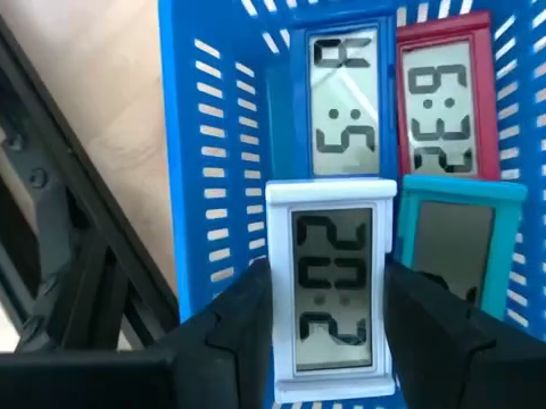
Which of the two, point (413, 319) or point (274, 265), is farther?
point (274, 265)

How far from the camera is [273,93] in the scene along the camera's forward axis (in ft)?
0.55

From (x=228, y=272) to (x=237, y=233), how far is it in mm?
15

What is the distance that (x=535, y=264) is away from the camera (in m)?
0.11

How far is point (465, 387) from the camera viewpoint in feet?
0.19

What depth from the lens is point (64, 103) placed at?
0.699 ft

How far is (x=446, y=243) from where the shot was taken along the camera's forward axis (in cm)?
10.8

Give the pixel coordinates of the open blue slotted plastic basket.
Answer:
(207, 194)

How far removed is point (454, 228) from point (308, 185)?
0.151ft

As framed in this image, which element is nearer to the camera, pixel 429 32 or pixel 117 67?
pixel 429 32

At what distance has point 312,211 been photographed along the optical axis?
102 mm

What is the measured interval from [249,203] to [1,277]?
16.2cm

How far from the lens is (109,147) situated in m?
0.20

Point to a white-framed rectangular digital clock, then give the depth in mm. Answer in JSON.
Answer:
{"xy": [333, 278], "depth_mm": 105}

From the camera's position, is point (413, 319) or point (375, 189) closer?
point (413, 319)

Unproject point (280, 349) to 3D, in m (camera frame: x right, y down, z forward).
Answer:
(0.002, 0.042, 0.107)

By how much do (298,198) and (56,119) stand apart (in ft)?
0.51

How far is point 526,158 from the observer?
11.5 centimetres

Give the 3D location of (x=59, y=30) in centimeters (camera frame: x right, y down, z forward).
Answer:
(-12.0, -9.8, 21.2)
